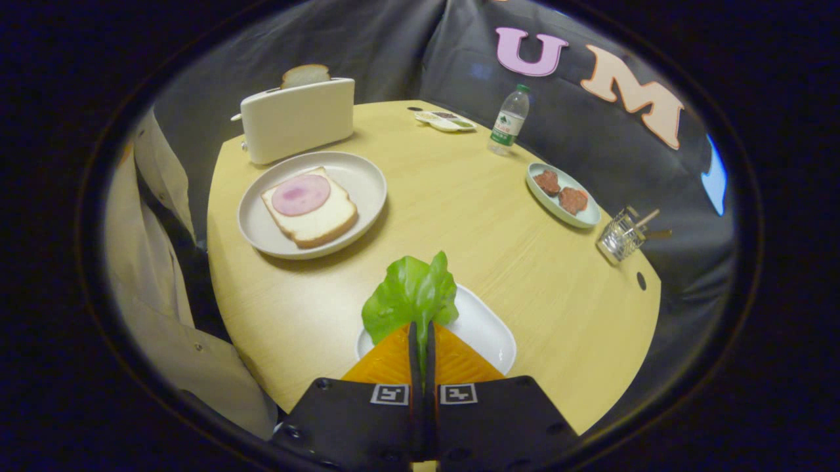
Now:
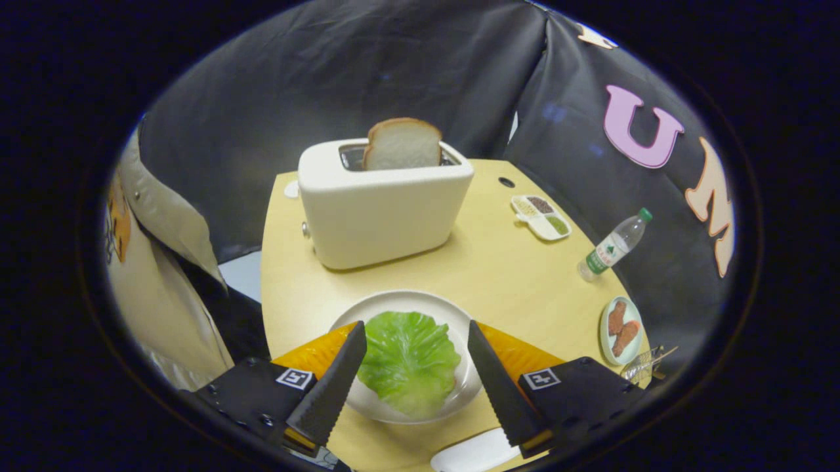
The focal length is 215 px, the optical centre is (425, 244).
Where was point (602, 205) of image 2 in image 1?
hidden
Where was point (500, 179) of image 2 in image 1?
[409, 108]
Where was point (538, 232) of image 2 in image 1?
[438, 126]
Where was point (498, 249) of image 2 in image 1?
[400, 139]
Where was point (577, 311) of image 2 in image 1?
[493, 173]
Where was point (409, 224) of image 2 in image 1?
[314, 117]
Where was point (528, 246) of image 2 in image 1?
[432, 136]
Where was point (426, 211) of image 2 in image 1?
[324, 107]
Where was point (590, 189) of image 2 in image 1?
[496, 103]
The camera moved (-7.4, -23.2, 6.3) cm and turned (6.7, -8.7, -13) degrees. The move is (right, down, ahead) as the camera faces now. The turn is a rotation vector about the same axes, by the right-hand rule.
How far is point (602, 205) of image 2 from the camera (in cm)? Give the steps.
Same point in image 1: hidden, so can't triangulate
Depth: about 50.3 cm
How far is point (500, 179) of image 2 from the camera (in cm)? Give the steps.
Same point in image 1: (409, 108)
Lens distortion: too large to triangulate
Depth: about 59.8 cm
